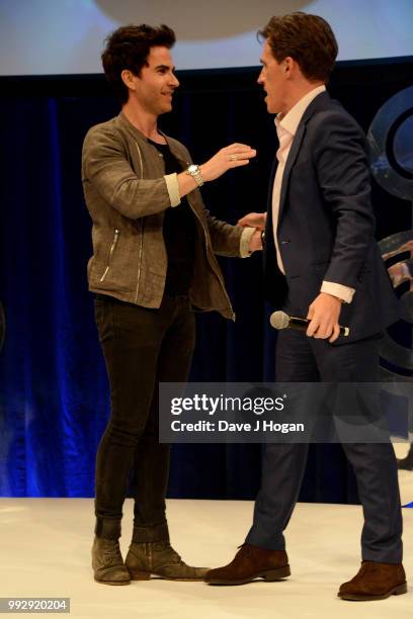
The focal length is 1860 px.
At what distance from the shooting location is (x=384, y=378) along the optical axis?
7.54m

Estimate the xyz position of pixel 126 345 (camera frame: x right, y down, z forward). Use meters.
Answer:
(-0.20, 0.09, 4.59)

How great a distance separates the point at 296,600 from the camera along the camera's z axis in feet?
14.2

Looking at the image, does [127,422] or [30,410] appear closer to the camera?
[127,422]

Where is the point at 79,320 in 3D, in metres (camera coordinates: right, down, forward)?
(-0.57, 0.05, 8.37)

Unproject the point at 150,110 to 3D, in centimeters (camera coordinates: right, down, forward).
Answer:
(-15, -52, 483)

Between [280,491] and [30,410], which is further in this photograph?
[30,410]

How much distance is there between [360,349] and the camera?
4344mm

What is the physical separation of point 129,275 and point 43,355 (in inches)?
153

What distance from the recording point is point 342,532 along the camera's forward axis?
602 cm

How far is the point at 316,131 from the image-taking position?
14.1 ft

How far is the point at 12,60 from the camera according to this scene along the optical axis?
25.5 ft

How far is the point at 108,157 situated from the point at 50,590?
1066 millimetres

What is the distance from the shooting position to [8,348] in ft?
27.6

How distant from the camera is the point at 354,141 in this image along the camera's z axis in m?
4.30

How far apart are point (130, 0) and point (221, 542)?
2775mm

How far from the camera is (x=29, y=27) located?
777cm

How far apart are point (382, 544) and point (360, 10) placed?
3.51 metres

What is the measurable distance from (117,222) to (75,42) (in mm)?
3216

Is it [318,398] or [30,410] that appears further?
[30,410]

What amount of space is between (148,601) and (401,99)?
146 inches
